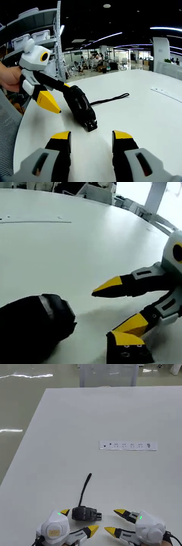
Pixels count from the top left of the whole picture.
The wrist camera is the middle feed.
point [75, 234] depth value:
472 mm
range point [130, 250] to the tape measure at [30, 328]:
525 mm
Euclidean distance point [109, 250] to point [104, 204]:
1207 mm
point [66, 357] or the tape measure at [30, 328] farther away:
point [66, 357]
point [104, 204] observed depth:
1486 mm
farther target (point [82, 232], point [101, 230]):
point [101, 230]
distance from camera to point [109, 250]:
477 mm
